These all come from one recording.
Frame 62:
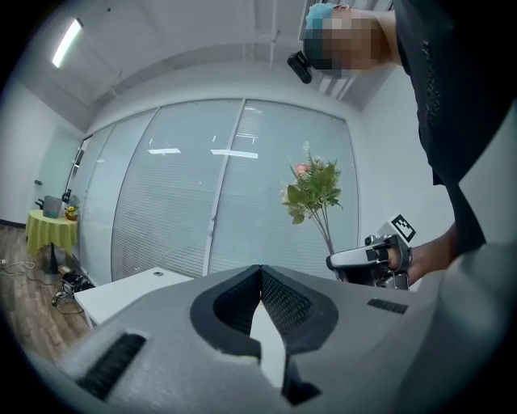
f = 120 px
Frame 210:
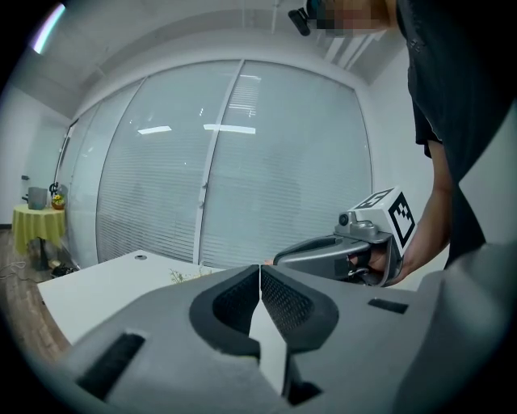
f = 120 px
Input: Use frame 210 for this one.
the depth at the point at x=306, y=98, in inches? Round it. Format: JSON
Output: {"estimate_in": 26}
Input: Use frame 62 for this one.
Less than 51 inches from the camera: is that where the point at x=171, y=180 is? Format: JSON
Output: {"estimate": true}
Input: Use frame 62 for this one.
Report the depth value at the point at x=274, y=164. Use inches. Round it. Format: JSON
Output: {"estimate_in": 33}
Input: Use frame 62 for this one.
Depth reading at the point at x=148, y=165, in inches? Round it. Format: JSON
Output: {"estimate_in": 33}
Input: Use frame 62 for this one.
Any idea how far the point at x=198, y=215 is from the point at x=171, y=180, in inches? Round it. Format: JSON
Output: {"estimate_in": 15}
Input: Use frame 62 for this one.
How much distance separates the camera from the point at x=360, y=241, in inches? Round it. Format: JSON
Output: {"estimate_in": 29}
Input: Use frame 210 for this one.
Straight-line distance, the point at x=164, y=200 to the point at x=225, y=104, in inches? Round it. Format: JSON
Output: {"estimate_in": 28}
